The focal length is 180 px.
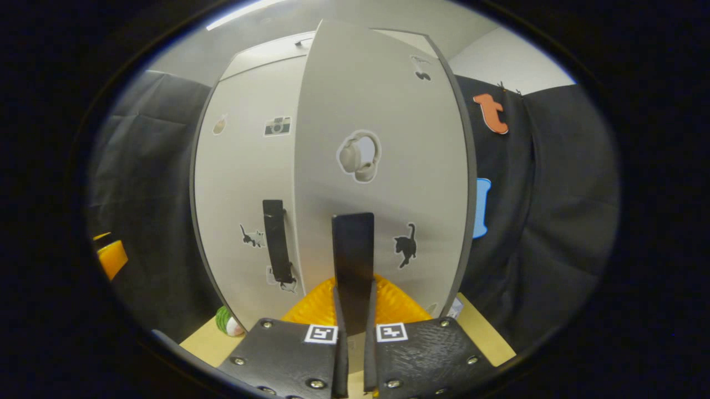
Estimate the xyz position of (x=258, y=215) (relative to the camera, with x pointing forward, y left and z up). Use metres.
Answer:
(0.240, 0.147, -0.021)

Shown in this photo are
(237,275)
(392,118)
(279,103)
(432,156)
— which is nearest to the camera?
(392,118)

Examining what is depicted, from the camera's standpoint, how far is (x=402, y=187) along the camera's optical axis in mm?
188

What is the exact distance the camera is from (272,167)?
234 millimetres

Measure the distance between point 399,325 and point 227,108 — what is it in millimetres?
412

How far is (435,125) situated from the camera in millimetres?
199

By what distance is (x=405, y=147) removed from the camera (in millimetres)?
185

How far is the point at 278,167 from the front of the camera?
234 mm

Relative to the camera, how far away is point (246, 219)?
24.1cm

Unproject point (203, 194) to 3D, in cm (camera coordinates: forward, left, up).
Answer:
(23.7, 27.8, 1.9)

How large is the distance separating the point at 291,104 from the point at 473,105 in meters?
0.847

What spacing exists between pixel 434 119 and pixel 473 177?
116mm

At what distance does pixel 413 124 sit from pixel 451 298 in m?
0.338

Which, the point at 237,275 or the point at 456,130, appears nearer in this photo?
the point at 456,130

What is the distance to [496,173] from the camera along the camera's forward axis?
0.611 metres

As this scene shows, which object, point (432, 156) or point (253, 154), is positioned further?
point (253, 154)

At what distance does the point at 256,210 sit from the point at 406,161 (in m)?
0.223

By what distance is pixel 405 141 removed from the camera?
184 mm

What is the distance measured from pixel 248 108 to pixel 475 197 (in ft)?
1.353

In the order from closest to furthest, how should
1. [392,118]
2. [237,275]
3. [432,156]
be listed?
[392,118] → [432,156] → [237,275]

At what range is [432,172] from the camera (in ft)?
0.666

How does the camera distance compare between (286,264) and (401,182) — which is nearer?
(401,182)

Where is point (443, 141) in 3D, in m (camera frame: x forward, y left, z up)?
(0.207, -0.119, 0.096)
